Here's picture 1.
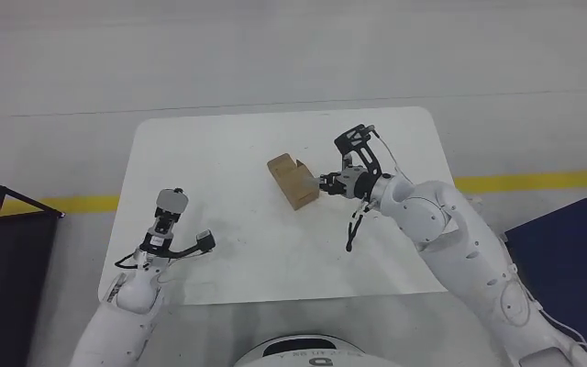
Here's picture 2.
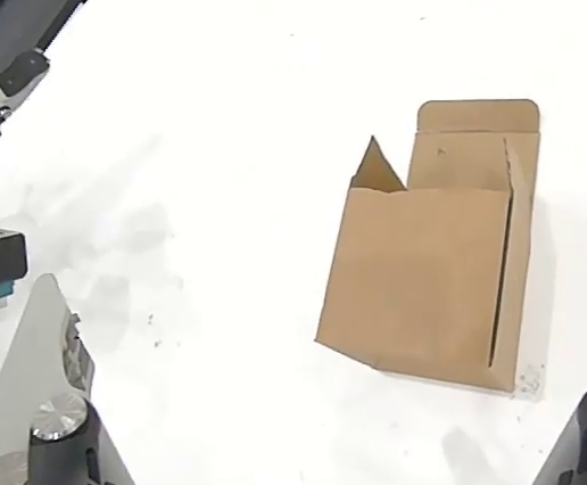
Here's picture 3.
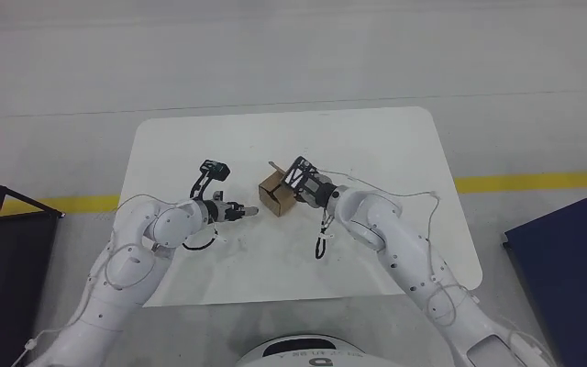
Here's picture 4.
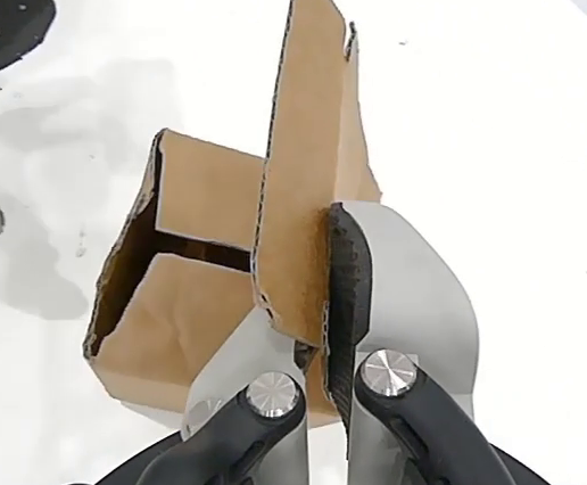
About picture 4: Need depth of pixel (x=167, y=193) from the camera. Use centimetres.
14.9 cm.

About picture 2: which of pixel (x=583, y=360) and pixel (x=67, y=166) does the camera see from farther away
Pixel (x=67, y=166).

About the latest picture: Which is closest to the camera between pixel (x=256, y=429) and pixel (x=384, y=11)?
Pixel (x=256, y=429).

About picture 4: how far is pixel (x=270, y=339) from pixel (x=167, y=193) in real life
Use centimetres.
6.3 cm.

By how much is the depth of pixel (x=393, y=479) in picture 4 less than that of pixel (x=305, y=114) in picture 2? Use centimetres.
33.4 cm.

